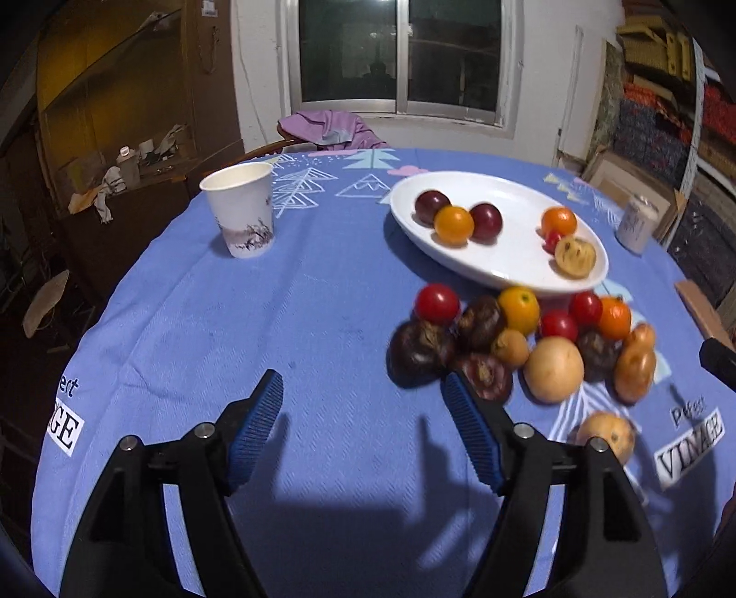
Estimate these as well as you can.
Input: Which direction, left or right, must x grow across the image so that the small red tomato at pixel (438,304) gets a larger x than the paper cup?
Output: Right.
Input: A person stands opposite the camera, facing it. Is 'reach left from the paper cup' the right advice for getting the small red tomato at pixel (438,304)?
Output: Yes.
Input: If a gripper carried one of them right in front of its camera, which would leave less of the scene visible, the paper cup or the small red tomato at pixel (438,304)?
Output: The paper cup.
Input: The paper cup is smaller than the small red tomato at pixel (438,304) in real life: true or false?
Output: False.
